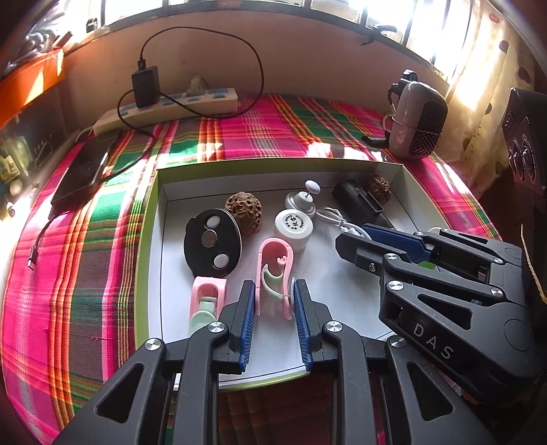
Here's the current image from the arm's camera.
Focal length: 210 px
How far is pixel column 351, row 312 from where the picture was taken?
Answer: 12.8 cm
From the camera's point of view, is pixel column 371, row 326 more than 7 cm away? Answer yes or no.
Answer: Yes
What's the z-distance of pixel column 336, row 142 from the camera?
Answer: 27.0 cm
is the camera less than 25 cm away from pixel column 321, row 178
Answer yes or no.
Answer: Yes
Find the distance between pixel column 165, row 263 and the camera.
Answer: 13.1 cm
